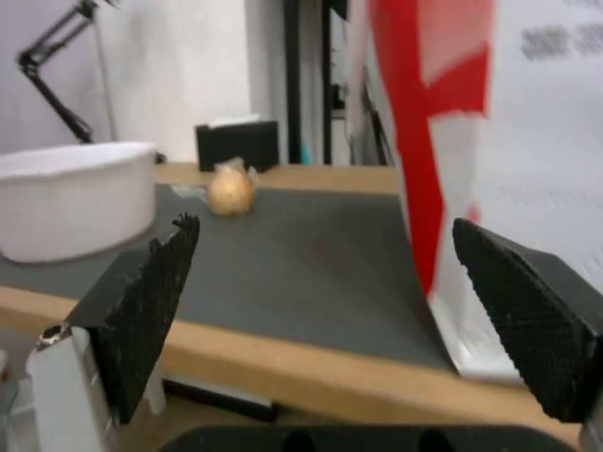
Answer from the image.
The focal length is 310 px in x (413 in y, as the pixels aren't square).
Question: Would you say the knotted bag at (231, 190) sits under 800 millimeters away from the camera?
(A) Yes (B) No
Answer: A

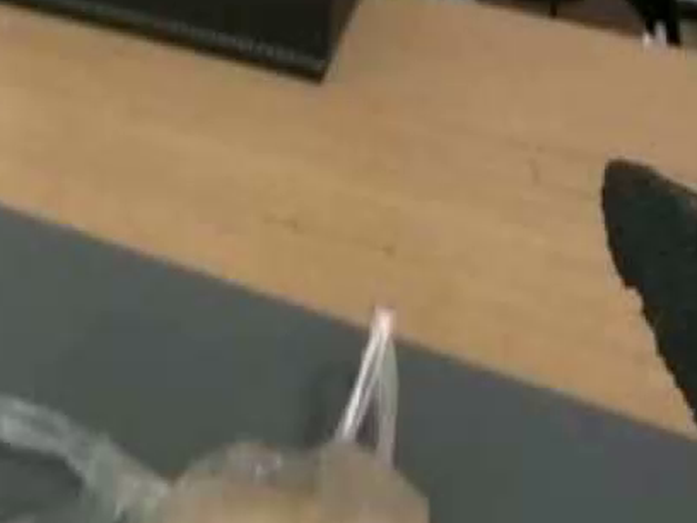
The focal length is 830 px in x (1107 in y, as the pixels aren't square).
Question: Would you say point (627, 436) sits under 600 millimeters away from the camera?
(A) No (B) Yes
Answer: B

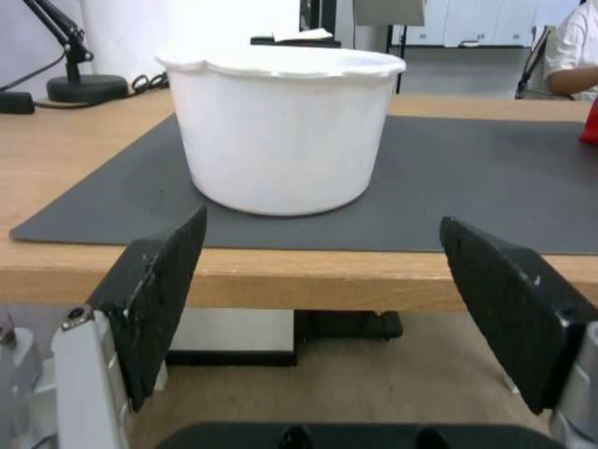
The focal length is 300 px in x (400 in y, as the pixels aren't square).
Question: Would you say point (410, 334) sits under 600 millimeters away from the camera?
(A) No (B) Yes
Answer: A

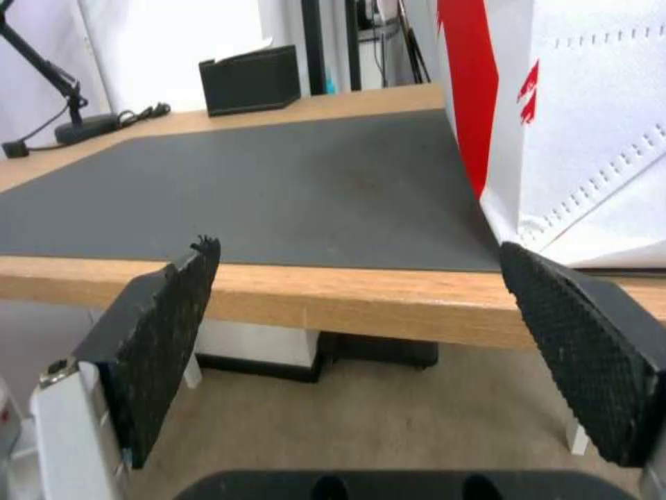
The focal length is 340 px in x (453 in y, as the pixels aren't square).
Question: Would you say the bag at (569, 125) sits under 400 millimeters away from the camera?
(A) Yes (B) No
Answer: A

